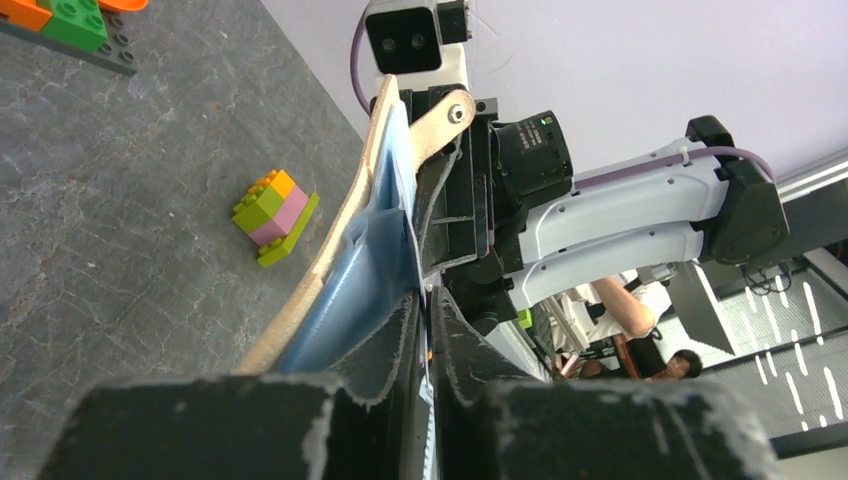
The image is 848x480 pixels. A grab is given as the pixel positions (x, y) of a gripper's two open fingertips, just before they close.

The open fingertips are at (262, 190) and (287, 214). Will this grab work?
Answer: No

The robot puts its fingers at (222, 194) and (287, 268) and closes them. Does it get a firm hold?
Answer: Yes

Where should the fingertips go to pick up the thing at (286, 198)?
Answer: [[239, 170], [306, 231]]

